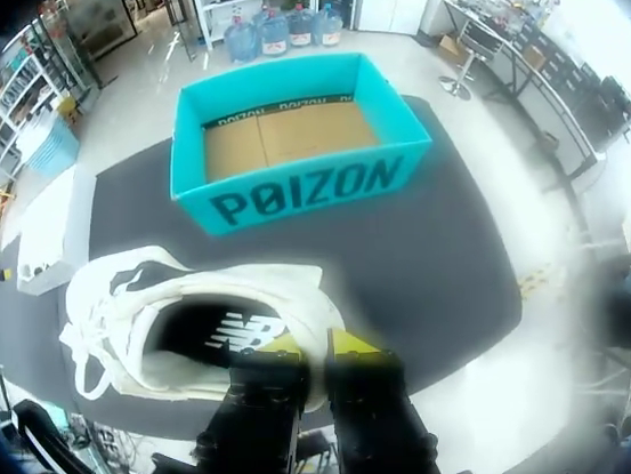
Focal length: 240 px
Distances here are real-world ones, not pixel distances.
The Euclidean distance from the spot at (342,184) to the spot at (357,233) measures 10.2 centimeters.
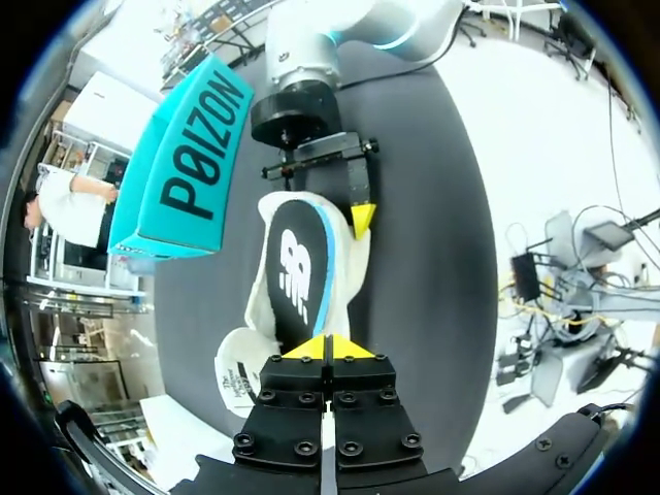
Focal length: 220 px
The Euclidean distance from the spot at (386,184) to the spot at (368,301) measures 14.0 centimeters.
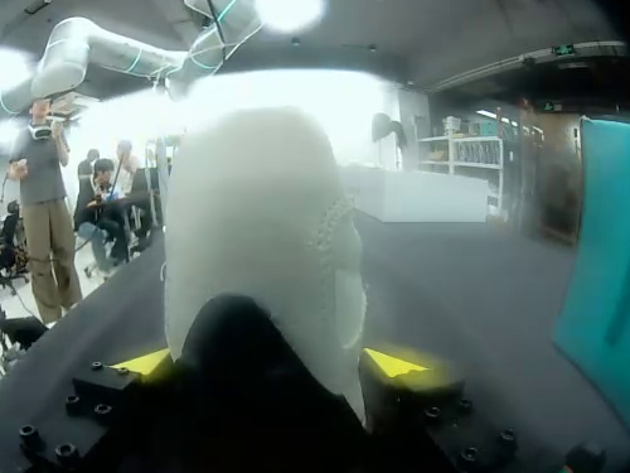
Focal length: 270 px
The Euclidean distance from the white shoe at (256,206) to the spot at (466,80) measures 507.3 centimeters.
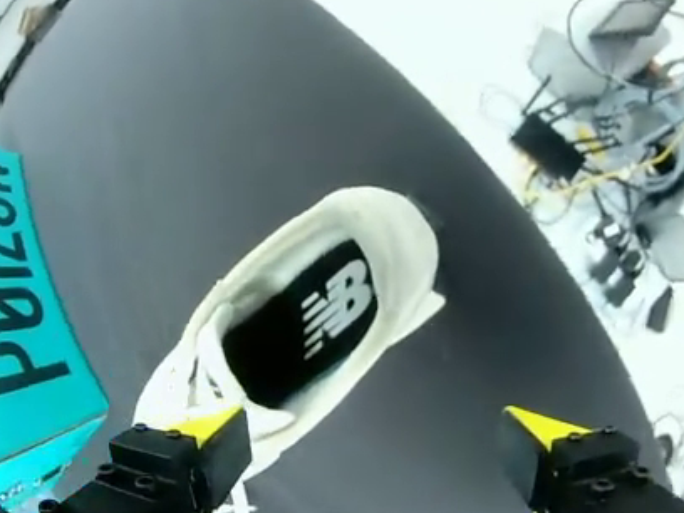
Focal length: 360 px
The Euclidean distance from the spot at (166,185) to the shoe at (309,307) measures 17.0 centimeters.
